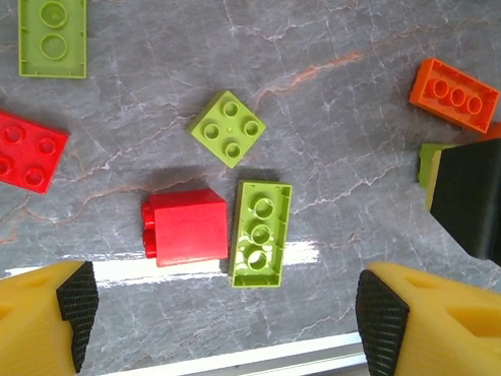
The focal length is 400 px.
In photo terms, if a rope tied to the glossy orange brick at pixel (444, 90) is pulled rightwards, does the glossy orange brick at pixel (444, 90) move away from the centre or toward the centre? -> Away from the centre.
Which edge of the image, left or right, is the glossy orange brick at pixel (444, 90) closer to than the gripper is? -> Right.
